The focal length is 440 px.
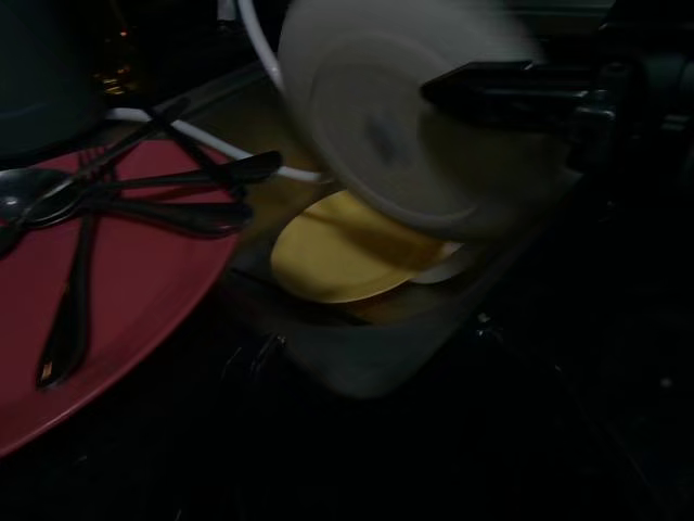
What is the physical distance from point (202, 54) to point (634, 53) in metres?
0.429

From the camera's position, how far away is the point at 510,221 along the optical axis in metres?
0.234

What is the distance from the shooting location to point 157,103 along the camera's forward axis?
1.395 feet

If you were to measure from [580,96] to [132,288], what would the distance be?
0.198m

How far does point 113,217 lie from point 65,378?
3.82 inches

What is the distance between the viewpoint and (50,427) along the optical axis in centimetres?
12.7

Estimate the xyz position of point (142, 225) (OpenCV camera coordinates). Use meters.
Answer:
(-0.101, -0.018, 0.215)

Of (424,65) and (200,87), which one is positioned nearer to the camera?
(424,65)

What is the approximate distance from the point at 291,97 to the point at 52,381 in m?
0.211

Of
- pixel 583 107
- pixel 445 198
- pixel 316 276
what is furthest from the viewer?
pixel 316 276

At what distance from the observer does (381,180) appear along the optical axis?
10.95 inches

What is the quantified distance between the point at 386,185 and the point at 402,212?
21 millimetres

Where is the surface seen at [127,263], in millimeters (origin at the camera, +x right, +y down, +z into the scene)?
(-104, 0, 206)

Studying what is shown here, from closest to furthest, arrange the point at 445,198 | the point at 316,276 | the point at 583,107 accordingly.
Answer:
the point at 583,107
the point at 445,198
the point at 316,276

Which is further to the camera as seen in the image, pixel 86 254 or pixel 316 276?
pixel 316 276

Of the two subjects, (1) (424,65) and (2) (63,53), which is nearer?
(1) (424,65)

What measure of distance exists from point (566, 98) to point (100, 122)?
14.81 inches

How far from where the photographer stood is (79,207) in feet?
0.784

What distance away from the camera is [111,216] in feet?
0.744

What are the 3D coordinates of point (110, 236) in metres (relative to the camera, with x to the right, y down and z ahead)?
(-0.120, -0.014, 0.221)

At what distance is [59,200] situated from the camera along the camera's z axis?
0.800 feet

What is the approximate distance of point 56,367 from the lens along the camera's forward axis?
0.164 meters

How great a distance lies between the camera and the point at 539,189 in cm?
21.0
